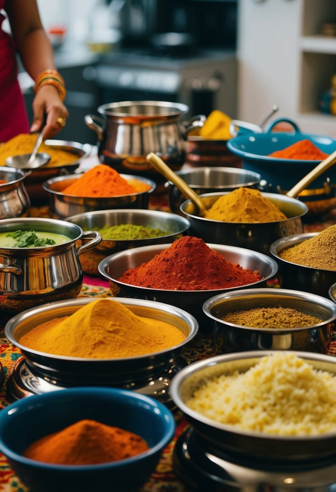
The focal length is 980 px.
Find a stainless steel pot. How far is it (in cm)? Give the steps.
Position in the image: (140, 134)
Edge pixels: (89, 127), (203, 118)
Span in the image = √((203 - 89)² + (127 - 118)²) = 114 px
Actual span ≈ 24.4 cm
Distance = focal length · actual span / span in the image = 980 · 24.4 / 114 = 209.8 cm
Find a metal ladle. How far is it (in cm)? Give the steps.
Position in the image: (29, 157)
Edge pixels: (9, 166), (45, 152)
Span in the image = √((45 - 9)² + (166 - 152)²) = 39 px
Actual span ≈ 8.0 cm
Distance = focal length · actual span / span in the image = 980 · 8.0 / 39 = 201.0 cm
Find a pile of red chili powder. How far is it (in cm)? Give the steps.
Position in the image: (189, 269)
Edge pixels: (125, 272), (260, 275)
Span in the image = √((260 - 125)² + (275 - 272)²) = 135 px
Actual span ≈ 20.7 cm
Distance = focal length · actual span / span in the image = 980 · 20.7 / 135 = 150.3 cm
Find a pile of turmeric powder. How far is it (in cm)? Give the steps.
Position in the image: (102, 332)
Edge pixels: (21, 337), (180, 332)
Span in the image = √((180 - 21)² + (337 - 332)²) = 159 px
Actual span ≈ 21.3 cm
Distance = focal length · actual span / span in the image = 980 · 21.3 / 159 = 131.3 cm
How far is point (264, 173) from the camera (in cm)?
195.3
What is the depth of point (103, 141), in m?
2.104
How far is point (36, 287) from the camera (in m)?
1.454
